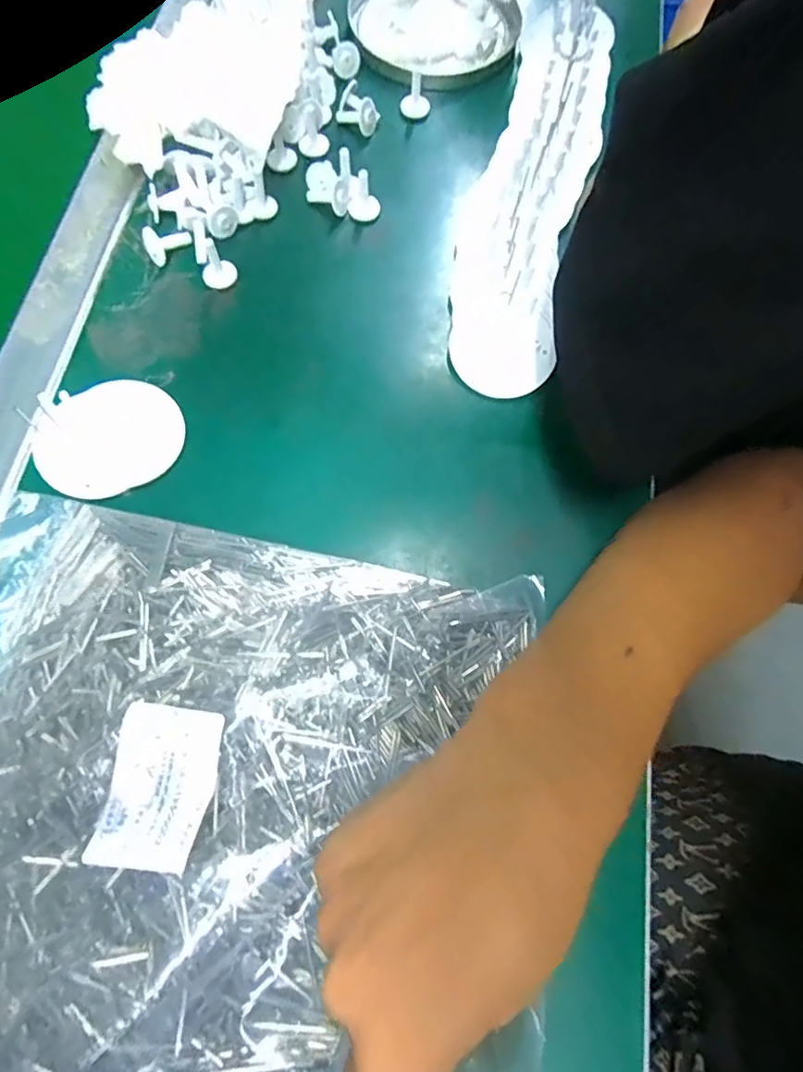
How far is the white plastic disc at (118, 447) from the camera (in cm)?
29.6
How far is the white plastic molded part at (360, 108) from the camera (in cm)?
37.7
